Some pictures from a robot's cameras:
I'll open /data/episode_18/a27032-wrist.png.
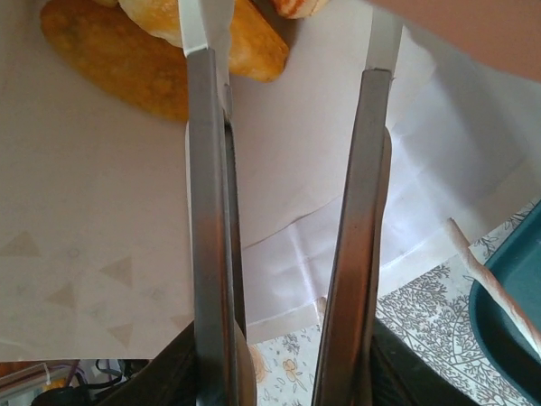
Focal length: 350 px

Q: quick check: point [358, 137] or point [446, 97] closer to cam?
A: point [358, 137]
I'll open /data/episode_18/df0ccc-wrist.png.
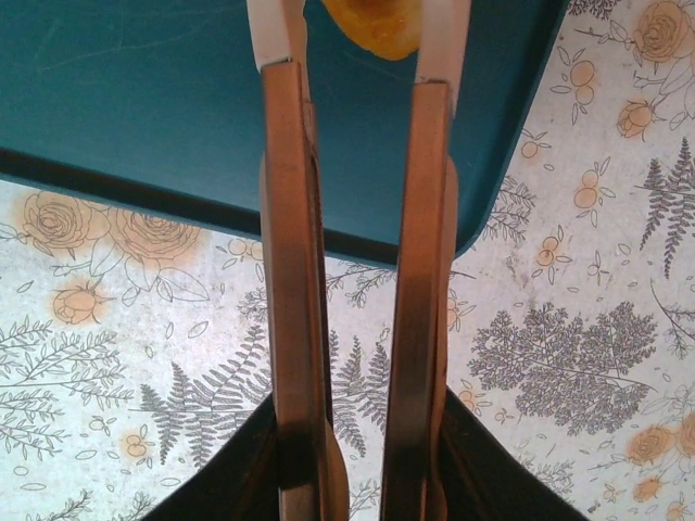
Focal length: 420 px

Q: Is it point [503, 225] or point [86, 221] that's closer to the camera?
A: point [86, 221]
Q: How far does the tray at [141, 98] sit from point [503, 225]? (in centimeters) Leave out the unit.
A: 17.6
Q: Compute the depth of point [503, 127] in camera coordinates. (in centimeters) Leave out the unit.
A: 19.4
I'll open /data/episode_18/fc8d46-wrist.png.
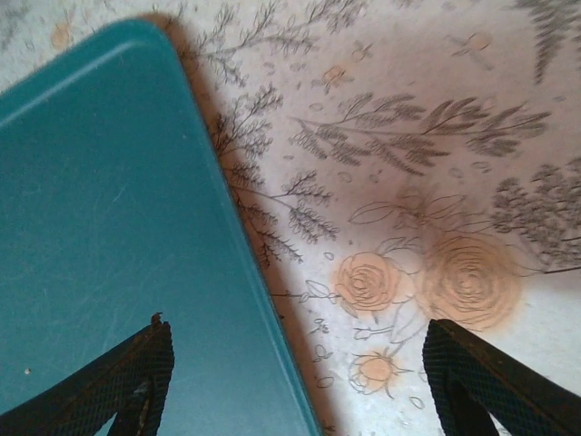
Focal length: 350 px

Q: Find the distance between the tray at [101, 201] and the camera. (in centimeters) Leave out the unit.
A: 19.1
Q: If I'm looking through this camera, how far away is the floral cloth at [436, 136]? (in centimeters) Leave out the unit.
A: 15.3
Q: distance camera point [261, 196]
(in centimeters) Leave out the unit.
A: 17.3
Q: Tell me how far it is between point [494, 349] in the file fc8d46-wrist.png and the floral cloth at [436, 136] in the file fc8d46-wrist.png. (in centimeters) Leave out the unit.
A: 10.3
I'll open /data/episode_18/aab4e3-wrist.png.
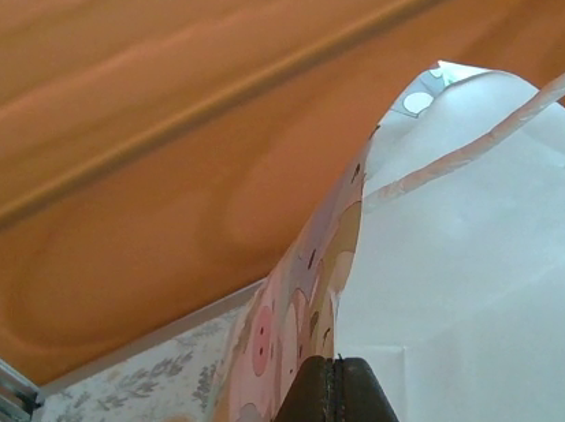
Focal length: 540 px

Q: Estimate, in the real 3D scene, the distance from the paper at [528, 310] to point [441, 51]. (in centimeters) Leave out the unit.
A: 32.5
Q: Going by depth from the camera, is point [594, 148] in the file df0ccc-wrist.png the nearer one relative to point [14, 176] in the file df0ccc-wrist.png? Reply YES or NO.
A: NO
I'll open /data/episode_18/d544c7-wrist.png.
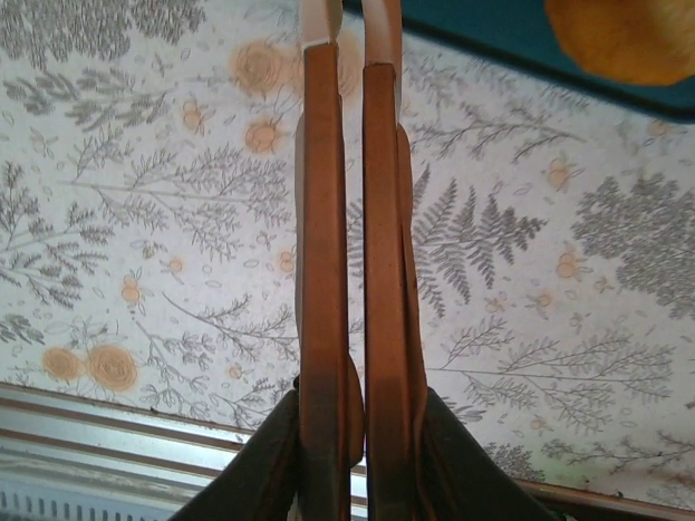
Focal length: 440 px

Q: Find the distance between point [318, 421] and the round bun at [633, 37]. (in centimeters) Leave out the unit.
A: 21.1
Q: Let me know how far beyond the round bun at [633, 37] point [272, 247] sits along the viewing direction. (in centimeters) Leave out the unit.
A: 10.2
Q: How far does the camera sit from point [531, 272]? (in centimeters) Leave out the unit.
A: 27.9
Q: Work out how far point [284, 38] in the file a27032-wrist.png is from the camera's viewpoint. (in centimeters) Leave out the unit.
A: 19.8
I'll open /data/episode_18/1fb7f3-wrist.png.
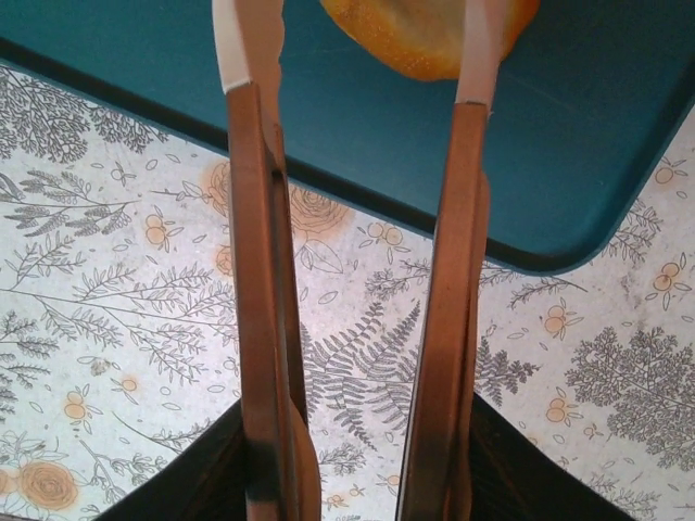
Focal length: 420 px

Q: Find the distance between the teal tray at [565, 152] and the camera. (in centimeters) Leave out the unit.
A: 20.6
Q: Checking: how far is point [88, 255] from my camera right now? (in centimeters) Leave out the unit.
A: 23.3
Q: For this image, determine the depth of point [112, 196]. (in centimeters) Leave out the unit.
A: 22.3
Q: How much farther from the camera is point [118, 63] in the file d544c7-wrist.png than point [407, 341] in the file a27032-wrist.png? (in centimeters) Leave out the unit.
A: 7.2
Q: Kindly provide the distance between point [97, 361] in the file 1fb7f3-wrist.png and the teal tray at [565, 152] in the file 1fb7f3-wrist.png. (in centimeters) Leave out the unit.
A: 28.4
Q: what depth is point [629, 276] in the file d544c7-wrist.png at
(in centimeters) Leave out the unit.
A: 27.4
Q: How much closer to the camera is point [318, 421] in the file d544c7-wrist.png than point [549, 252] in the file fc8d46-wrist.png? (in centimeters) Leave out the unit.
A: 6.3
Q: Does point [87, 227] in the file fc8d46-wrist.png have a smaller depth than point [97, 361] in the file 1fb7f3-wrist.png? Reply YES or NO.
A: YES
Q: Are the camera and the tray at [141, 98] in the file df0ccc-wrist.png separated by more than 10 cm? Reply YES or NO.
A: YES
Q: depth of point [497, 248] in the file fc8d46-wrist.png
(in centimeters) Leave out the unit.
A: 14.4
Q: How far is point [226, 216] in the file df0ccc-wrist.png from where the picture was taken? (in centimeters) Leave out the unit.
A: 18.8
